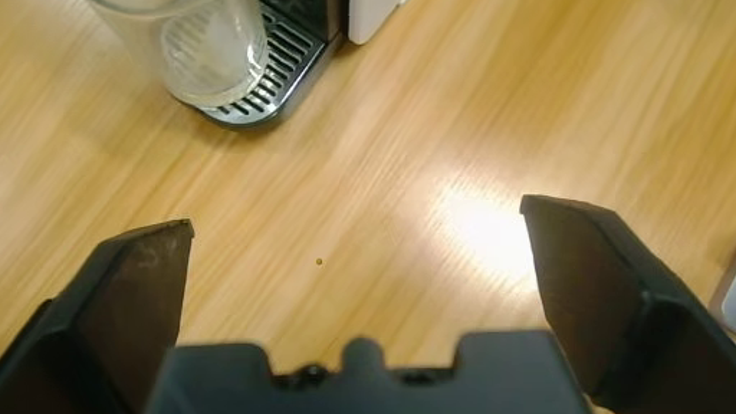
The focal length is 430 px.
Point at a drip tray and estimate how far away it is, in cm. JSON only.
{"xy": [299, 53], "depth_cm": 25.0}
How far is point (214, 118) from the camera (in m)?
0.243
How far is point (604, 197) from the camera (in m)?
0.271
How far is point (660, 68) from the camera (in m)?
0.284
